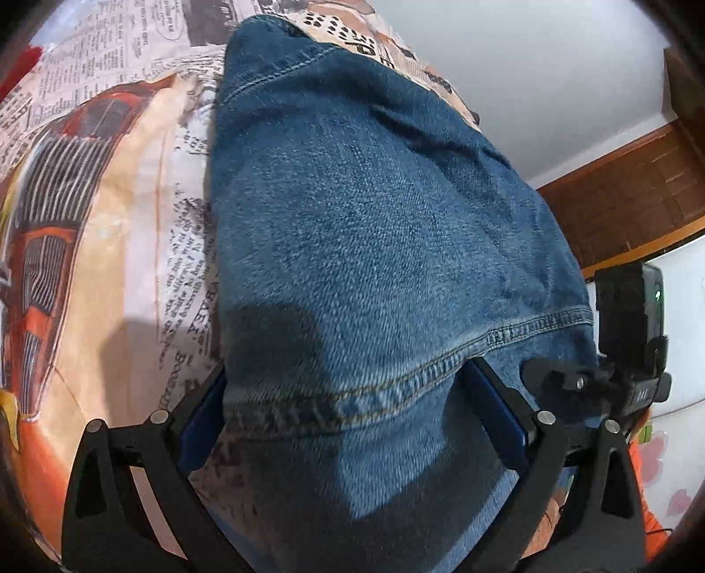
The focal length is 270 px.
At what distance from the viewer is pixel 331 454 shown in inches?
2.67

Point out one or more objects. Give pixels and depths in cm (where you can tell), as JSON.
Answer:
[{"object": "printed bedspread", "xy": [115, 247]}, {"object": "jeans", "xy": [375, 247], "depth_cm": 9.0}]

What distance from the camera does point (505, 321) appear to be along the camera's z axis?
0.123 m

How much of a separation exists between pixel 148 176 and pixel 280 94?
0.082m

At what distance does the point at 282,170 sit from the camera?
0.316ft

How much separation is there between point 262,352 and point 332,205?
0.177 feet

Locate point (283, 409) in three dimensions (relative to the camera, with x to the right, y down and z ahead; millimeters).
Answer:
(-20, 36, 70)

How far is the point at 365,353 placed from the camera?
0.077 meters

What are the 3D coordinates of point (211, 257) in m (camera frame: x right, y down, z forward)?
(-0.069, -0.013, 0.117)

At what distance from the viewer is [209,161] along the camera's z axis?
0.387 feet

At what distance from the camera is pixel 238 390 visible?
7.5cm

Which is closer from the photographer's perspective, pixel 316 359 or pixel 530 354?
pixel 316 359

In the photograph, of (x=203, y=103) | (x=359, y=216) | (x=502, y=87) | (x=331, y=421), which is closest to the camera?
(x=331, y=421)

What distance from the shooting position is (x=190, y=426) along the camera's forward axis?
62 millimetres

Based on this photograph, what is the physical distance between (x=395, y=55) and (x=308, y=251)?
428 mm

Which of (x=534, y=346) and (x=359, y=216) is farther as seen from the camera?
(x=534, y=346)

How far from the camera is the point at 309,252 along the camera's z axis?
0.278 ft

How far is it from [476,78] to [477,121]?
26.0 cm
